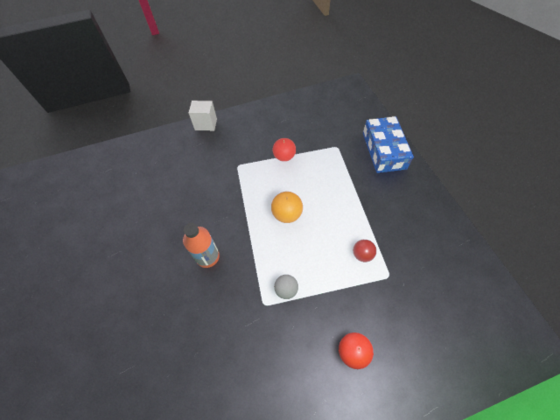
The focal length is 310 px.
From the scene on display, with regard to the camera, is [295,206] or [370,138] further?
[370,138]

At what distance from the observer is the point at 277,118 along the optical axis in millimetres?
1039

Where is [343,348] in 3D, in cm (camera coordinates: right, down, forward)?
(12.9, 28.3, 64.2)

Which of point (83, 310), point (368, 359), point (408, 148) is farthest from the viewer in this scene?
point (408, 148)

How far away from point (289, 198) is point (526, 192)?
1.79 meters

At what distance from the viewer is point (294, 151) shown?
35.97 inches

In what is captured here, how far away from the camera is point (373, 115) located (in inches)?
40.77

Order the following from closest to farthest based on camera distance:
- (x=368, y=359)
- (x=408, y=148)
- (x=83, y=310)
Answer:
(x=368, y=359), (x=83, y=310), (x=408, y=148)

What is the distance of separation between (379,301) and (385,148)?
423 millimetres

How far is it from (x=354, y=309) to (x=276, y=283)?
0.634ft

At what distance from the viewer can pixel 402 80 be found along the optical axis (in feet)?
7.82

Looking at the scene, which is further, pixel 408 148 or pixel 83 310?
pixel 408 148

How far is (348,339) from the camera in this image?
0.65 metres

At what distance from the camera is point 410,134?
6.935 feet

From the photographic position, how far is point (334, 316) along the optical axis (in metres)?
0.72

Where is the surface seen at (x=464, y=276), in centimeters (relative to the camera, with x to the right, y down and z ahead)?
(44.6, 16.0, 76.2)

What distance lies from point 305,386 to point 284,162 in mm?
589

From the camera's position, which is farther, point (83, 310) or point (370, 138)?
point (370, 138)

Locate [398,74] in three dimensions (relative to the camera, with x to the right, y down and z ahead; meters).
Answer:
(0.910, -1.038, 2.414)

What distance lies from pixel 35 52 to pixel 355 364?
2.50 metres

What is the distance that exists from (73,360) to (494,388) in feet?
2.94

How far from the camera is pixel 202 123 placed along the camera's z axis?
0.99 m

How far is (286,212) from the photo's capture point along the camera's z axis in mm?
785
